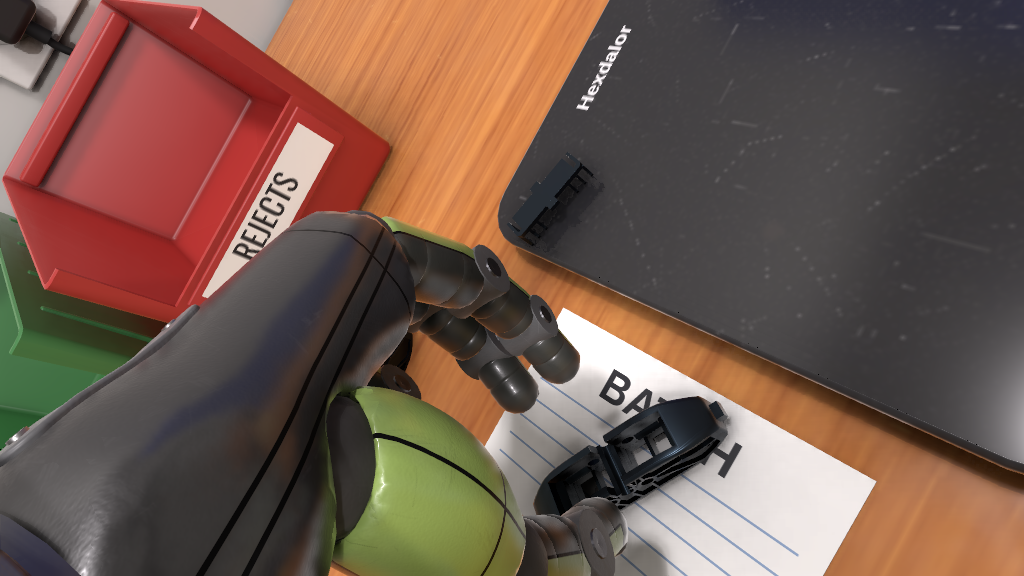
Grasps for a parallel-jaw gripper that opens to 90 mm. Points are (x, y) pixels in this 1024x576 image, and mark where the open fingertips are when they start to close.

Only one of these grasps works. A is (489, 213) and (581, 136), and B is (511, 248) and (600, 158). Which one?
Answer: B

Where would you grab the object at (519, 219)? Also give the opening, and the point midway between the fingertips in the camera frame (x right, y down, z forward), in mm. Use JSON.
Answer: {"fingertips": [[527, 185], [584, 222]], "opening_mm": 39, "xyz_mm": [17, -35, 262]}

